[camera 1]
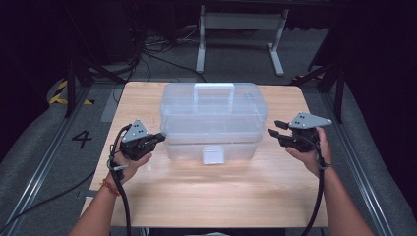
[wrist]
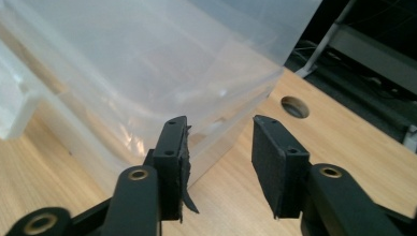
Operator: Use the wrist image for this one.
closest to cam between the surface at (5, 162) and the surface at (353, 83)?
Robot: The surface at (5, 162)
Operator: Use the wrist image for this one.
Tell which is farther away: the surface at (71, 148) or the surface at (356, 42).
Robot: The surface at (356, 42)
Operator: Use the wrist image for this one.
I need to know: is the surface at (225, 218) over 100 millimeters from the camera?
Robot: Yes
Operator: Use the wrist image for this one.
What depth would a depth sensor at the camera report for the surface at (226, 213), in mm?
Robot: Around 243 millimeters
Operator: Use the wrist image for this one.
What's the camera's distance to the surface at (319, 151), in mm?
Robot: Around 331 millimeters
